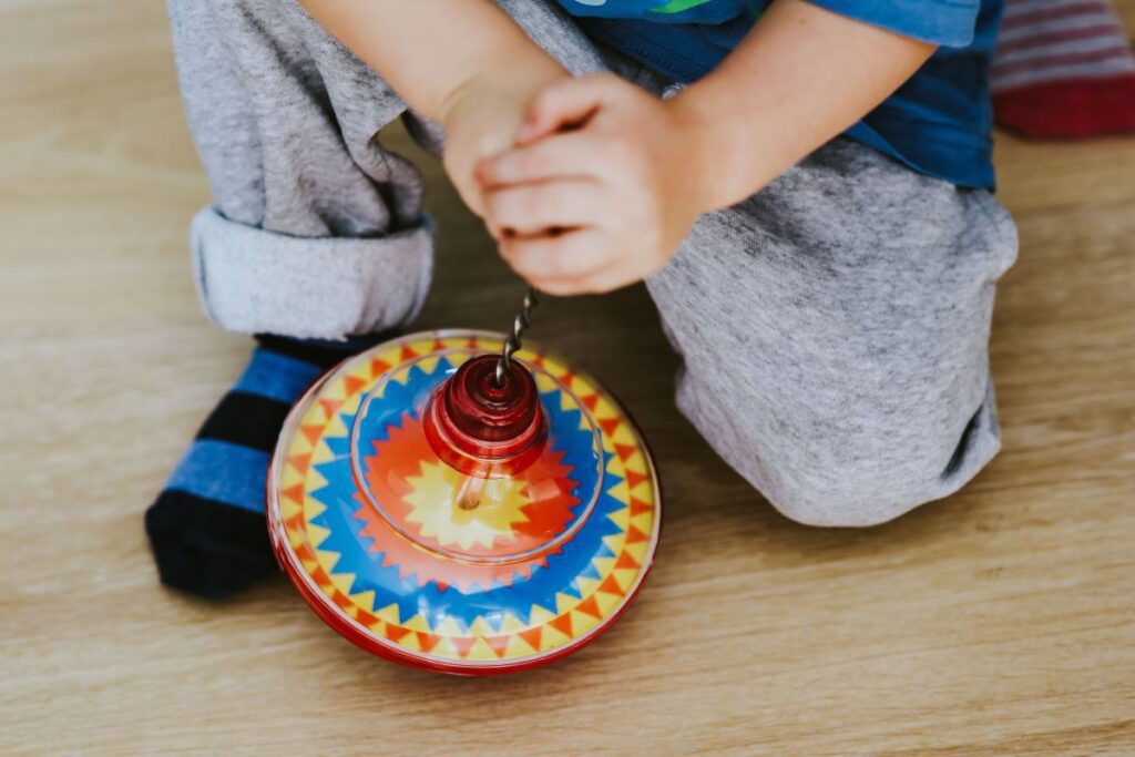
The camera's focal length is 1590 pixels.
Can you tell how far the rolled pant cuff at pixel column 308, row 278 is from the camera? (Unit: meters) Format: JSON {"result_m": 0.770}
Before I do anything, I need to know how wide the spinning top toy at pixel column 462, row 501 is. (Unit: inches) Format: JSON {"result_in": 6.8}
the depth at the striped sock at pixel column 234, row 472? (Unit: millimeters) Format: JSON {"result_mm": 758}
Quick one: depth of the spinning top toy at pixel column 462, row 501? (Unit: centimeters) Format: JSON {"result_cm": 70.3}
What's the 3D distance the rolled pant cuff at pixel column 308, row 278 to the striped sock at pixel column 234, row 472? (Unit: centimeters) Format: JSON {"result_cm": 10.0}
